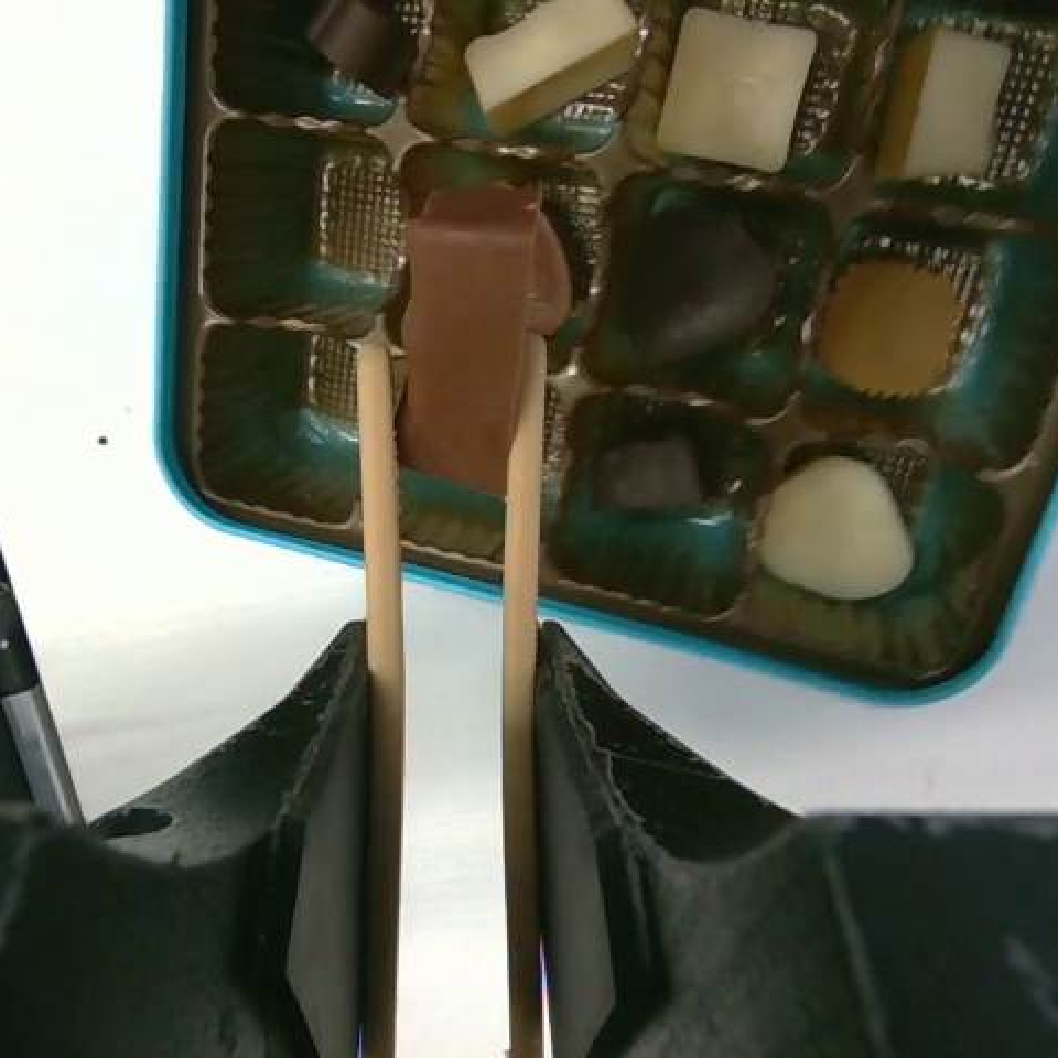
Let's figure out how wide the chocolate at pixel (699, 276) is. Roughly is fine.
About 0.03 meters.
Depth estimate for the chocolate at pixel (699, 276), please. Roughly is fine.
About 0.20 meters.
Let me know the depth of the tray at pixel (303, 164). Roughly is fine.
About 0.20 meters.
